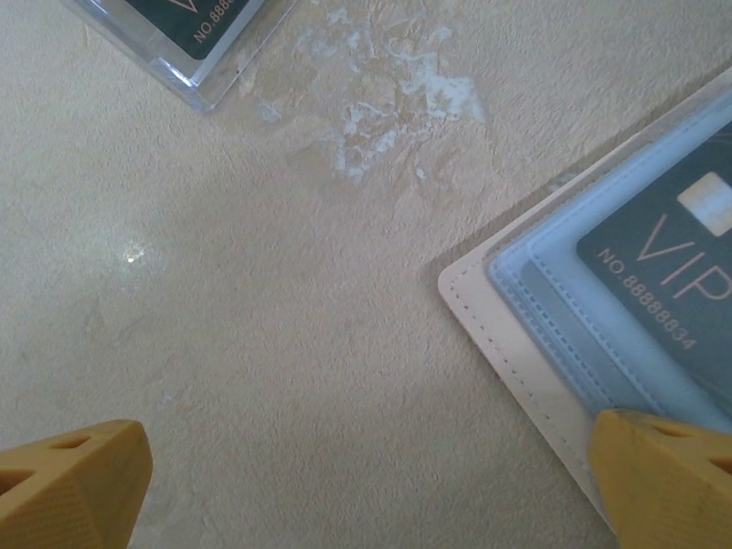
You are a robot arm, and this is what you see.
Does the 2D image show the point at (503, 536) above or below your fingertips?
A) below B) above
A

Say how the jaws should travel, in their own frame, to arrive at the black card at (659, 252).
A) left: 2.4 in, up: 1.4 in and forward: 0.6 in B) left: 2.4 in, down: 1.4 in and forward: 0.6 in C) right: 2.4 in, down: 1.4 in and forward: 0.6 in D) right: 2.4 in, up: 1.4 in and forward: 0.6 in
D

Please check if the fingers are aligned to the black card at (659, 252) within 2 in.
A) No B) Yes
A

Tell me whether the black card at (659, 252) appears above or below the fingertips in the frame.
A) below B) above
B

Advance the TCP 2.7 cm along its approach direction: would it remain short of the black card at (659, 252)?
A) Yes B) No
B

